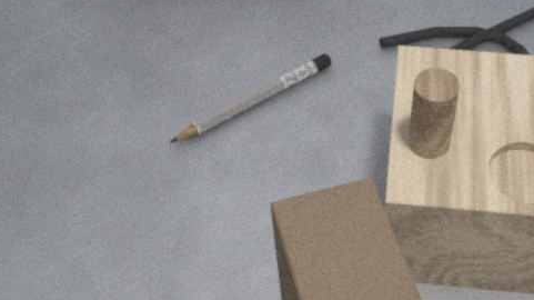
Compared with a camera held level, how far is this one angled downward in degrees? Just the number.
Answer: 52
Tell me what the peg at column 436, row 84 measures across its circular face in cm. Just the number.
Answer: 2
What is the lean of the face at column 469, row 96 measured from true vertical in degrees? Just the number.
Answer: 90
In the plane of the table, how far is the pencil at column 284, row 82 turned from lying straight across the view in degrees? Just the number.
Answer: 33
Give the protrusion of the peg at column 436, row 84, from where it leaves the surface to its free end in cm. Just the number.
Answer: 4
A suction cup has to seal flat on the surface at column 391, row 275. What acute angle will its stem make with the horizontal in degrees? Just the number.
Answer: 90
